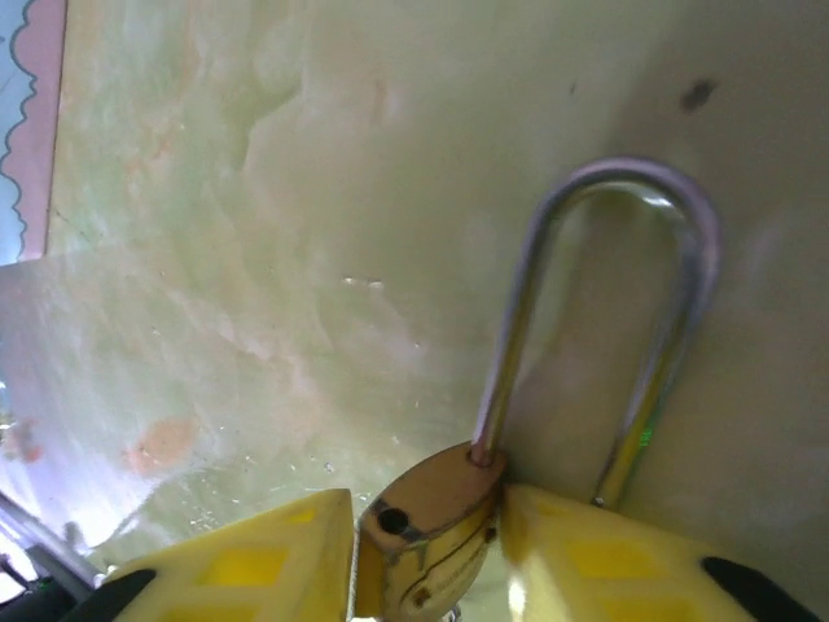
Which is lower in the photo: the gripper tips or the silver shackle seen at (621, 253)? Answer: the gripper tips
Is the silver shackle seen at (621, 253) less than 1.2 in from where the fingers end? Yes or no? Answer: no
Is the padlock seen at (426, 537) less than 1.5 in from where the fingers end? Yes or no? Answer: yes
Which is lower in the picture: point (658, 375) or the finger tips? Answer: the finger tips
